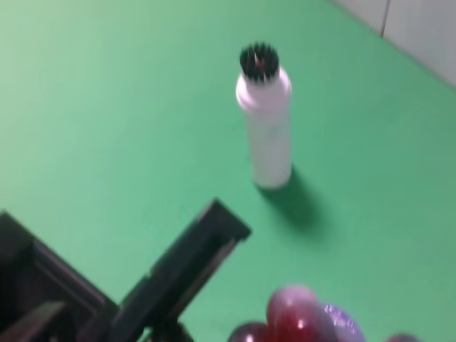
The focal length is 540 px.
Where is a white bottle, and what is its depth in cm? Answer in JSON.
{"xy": [265, 123], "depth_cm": 39.0}
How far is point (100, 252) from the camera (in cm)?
45.0
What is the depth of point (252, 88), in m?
0.37
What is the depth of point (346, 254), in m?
0.44
